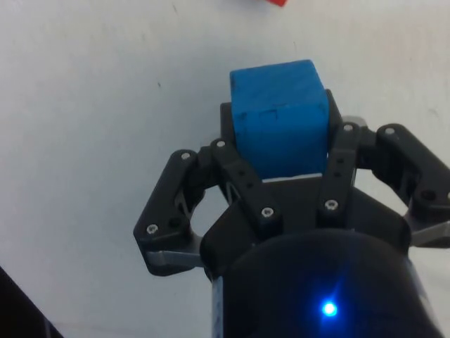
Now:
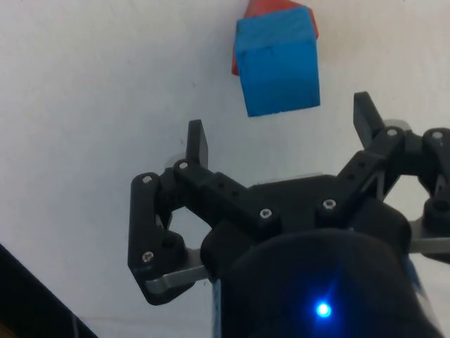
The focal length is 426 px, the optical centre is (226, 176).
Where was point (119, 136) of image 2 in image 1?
[90, 74]
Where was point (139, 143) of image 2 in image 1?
[112, 84]
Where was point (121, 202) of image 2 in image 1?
[89, 158]
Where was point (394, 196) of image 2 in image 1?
hidden
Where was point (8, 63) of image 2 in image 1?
out of view
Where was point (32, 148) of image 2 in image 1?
out of view
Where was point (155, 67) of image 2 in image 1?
out of view
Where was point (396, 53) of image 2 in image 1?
out of view
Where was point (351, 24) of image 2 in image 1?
out of view
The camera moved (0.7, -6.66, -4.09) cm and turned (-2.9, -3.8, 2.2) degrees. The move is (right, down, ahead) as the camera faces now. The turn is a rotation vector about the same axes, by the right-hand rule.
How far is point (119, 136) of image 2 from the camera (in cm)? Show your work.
Same point in image 1: (90, 74)
Lens distortion: small
With the camera's turn undone = (90, 74) rotated by (2.9, 3.8, -2.2) degrees = (115, 58)
Shift in y = 58 − 136 = -78 px
Pixels from centre = 58 − 176 = -118 px
Depth = (focal length × move down − pixels from centre × move ahead) ÷ shift = (426 × (-6.66) − (-118) × (-4.09)) ÷ (-78) = (-2837.16 − 482.62) ÷ (-78) = -3319.78 ÷ (-78) = 42.6 cm
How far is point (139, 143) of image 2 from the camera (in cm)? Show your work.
Same point in image 1: (112, 84)
Lens distortion: small
With the camera's turn undone = (112, 84) rotated by (2.9, 3.8, -2.2) degrees = (137, 67)
Shift in y = 67 − 143 = -76 px
Pixels from centre = 67 − 176 = -109 px
Depth = (focal length × move down − pixels from centre × move ahead) ÷ shift = (426 × (-6.66) − (-109) × (-4.09)) ÷ (-76) = (-2837.16 − 445.81) ÷ (-76) = -3282.97 ÷ (-76) = 43.2 cm
